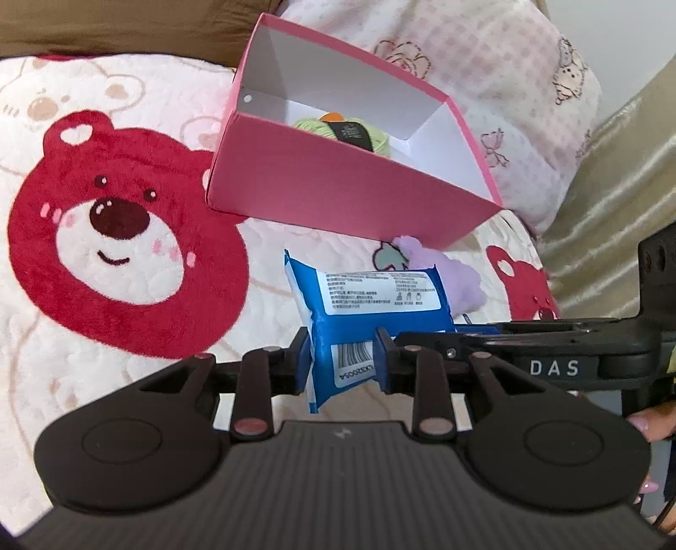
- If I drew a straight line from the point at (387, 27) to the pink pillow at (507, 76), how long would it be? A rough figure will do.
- 214 mm
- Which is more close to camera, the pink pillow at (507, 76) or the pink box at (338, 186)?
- the pink box
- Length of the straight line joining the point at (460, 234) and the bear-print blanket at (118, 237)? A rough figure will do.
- 341 mm
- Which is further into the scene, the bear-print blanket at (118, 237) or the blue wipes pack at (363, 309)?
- the bear-print blanket
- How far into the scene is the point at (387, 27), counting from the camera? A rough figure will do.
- 346 mm
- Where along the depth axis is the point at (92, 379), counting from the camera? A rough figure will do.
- 139 mm
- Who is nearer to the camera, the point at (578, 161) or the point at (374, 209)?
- the point at (374, 209)
